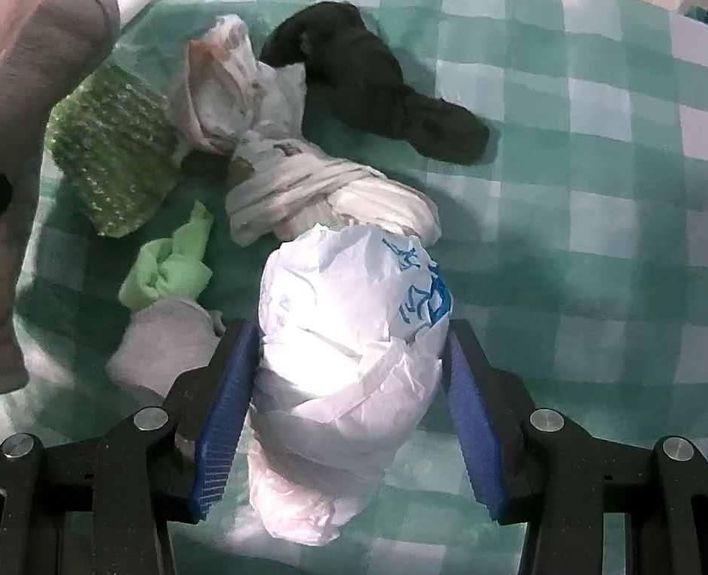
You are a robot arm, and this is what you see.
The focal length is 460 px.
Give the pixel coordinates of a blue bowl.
I don't see the blue bowl anywhere in the frame.
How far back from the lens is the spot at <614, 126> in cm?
It's 19.8 cm away.
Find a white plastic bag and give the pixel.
<349, 353>
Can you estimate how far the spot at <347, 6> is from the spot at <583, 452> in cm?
Close to 21.2 cm.
